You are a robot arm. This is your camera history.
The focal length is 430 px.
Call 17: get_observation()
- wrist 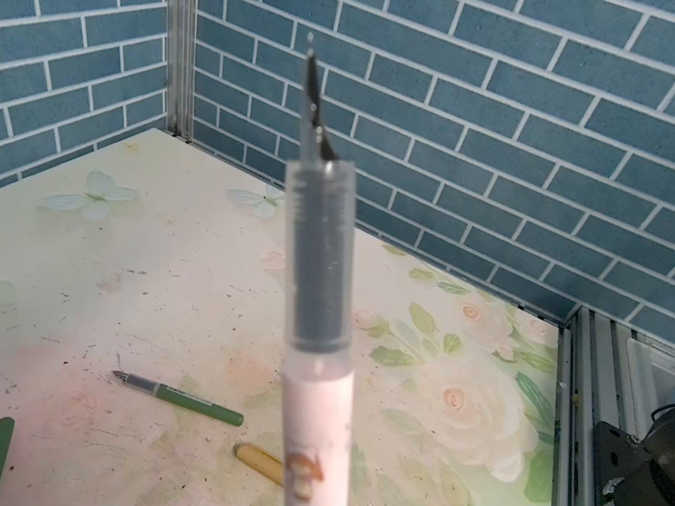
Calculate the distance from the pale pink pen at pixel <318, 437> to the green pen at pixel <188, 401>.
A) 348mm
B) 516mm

A

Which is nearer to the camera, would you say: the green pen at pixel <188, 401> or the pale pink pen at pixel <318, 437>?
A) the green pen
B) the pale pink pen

B

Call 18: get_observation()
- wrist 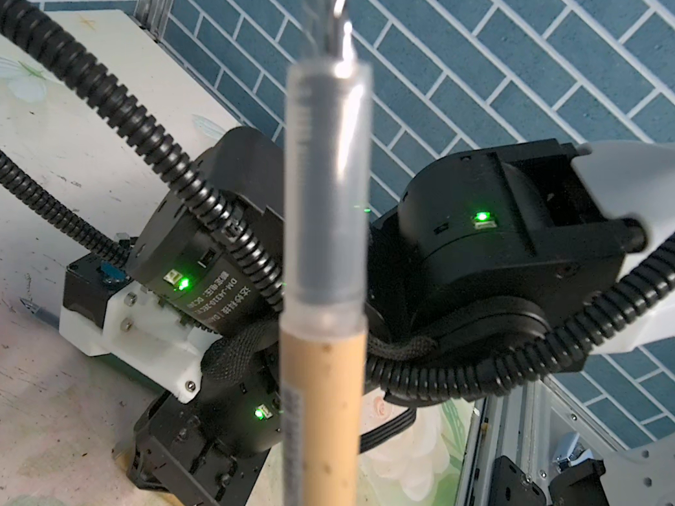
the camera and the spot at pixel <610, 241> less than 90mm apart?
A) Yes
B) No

B

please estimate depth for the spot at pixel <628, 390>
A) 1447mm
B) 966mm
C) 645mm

C

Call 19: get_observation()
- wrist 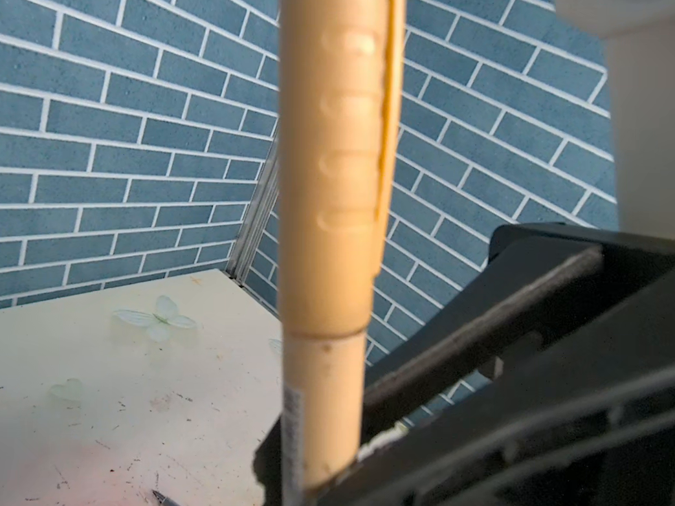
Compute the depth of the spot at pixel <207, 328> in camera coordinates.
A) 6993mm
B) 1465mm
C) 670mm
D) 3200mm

C

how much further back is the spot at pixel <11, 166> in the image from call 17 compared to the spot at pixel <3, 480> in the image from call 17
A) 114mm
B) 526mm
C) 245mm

C

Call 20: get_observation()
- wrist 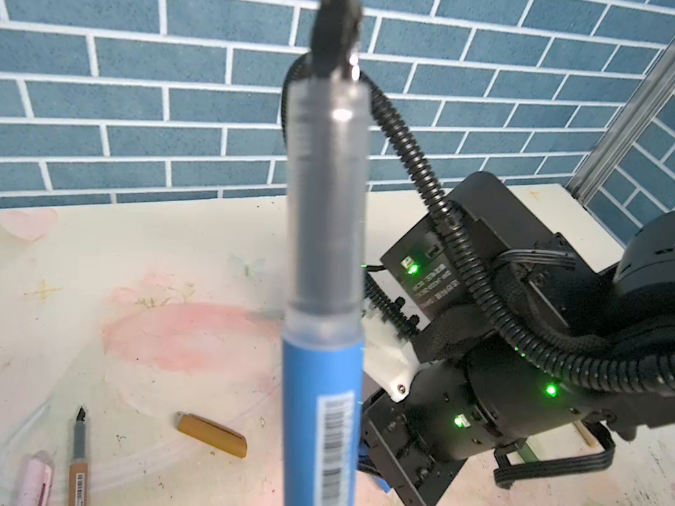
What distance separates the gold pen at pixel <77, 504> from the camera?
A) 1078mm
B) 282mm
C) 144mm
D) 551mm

B

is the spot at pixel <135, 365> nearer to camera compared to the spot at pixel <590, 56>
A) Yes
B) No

A

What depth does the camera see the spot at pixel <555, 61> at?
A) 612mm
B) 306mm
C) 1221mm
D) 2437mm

A

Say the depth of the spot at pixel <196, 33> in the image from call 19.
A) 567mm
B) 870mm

A

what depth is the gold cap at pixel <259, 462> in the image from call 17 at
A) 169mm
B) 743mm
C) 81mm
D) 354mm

D

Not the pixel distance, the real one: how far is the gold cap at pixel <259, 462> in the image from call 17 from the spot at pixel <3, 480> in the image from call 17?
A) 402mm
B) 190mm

B

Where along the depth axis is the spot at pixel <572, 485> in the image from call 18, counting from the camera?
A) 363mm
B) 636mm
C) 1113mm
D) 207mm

A

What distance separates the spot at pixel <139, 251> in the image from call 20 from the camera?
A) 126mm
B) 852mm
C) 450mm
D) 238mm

C

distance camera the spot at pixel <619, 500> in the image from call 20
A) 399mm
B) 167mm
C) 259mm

A

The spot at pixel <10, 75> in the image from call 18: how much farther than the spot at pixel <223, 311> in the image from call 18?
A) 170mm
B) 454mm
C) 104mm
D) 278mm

D

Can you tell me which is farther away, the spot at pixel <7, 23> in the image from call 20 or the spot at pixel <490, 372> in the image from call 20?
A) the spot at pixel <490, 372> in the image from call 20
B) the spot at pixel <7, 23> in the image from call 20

B

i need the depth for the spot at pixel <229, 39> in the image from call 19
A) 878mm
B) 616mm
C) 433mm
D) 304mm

B

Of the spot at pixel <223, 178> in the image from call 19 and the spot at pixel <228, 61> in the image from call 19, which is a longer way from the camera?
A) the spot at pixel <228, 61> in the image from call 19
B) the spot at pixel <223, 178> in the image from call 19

B

